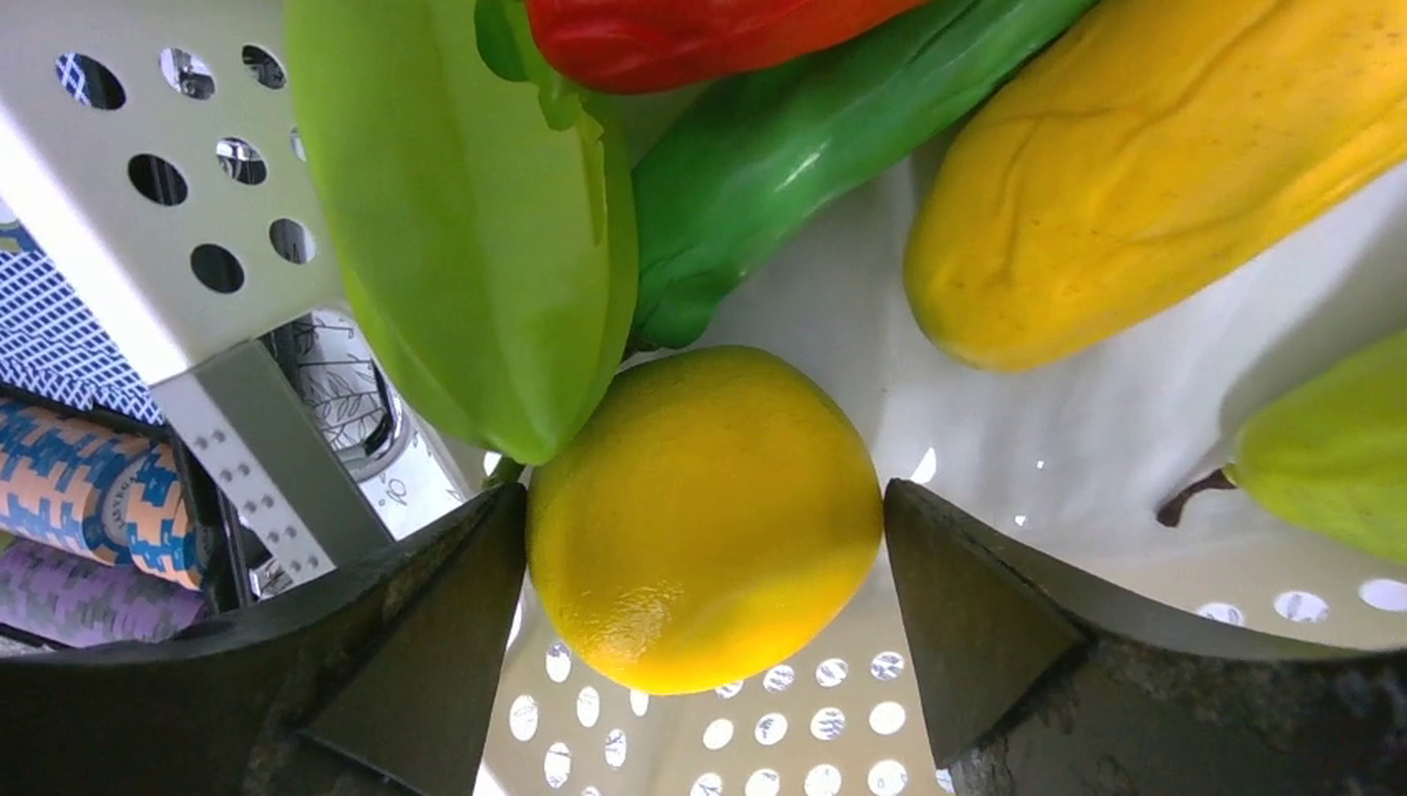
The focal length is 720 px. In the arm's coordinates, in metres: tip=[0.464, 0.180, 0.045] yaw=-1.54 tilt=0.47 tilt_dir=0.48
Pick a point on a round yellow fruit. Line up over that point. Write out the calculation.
Round yellow fruit: pixel (705, 509)
Spot straight below the gripper: (706, 494)
Gap right in the image ≈ 0.004 m
Gap up in the image ≈ 0.009 m (measured parallel to the ground, though from here the point appears below the landing spot)
Image right, in the arm's axes = (cos(yaw), sin(yaw)) = (cos(-1.54), sin(-1.54)) = (0.031, -1.000)
Image up, in the arm's axes = (-sin(yaw), cos(yaw)) = (1.000, 0.031)
Move = gap right × image right + gap up × image up = 0.004 × (0.031, -1.000) + 0.009 × (1.000, 0.031) = (0.009, -0.004) m
Target = tip + move = (0.464, 0.180) + (0.009, -0.004) = (0.473, 0.176) m
Distance to move = √(0.009² + (-0.004)²) = 0.010 m
Lined up before the move (within 0.02 m)? 0.010 < 0.02, so yes
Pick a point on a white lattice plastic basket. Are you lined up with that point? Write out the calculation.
White lattice plastic basket: pixel (1057, 448)
Spot straight below the gripper: (706, 494)
Gap right in the image ≈ 0.076 m
Gap up in the image ≈ -0.003 m
Image right, in the arm's axes = (cos(yaw), sin(yaw)) = (cos(-1.54), sin(-1.54)) = (0.031, -1.000)
Image up, in the arm's axes = (-sin(yaw), cos(yaw)) = (1.000, 0.031)
Move = gap right × image right + gap up × image up = 0.076 × (0.031, -1.000) + (-0.003) × (1.000, 0.031) = (-0.001, -0.076) m
Target = tip + move = (0.464, 0.180) + (-0.001, -0.076) = (0.463, 0.104) m
Distance to move = √((-0.001)² + (-0.076)²) = 0.076 m
Lined up (within 0.02 m)? 0.076 ≥ 0.02, so no
